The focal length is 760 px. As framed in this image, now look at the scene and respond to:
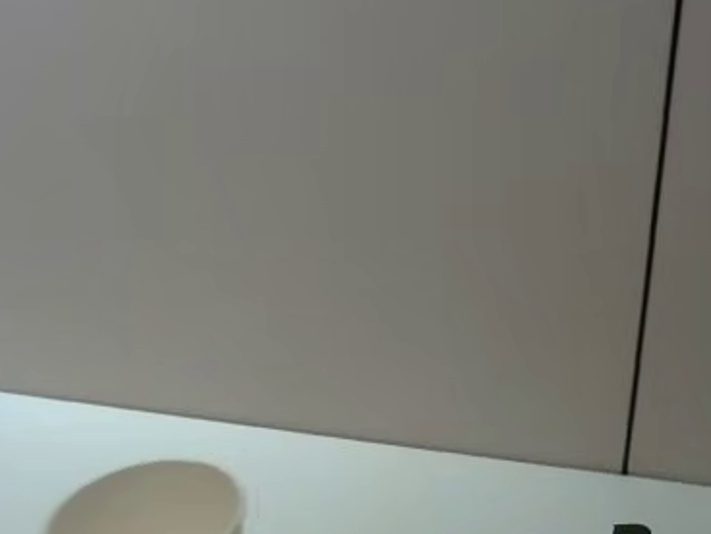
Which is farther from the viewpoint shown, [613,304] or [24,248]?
[24,248]

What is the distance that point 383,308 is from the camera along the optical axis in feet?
1.847

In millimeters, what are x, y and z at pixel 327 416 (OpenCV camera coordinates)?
(-22, 123, 619)

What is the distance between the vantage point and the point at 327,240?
0.561 meters

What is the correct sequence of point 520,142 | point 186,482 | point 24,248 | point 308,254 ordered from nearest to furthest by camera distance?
point 186,482
point 520,142
point 308,254
point 24,248

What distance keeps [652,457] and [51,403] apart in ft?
1.666

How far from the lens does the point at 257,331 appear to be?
615 mm

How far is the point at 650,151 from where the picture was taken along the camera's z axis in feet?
1.482

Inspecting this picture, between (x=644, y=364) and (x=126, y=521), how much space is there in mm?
338

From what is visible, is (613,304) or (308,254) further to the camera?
(308,254)

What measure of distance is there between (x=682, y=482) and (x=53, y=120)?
54.0 centimetres

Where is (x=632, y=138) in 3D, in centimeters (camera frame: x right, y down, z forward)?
(16.8, -7.8, 45.3)

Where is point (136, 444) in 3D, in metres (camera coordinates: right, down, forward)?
(-0.178, 0.145, 0.632)

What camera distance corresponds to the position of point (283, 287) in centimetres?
59.1

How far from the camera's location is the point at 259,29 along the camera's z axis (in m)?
0.523

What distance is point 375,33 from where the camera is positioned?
1.617ft

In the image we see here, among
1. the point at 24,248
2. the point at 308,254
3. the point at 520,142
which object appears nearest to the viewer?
the point at 520,142

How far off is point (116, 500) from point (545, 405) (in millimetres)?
303

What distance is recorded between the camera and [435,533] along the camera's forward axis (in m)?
0.498

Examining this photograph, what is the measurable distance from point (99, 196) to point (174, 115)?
0.102m

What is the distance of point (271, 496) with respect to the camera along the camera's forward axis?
556mm

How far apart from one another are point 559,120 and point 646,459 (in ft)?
0.820

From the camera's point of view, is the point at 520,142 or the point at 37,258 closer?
the point at 520,142
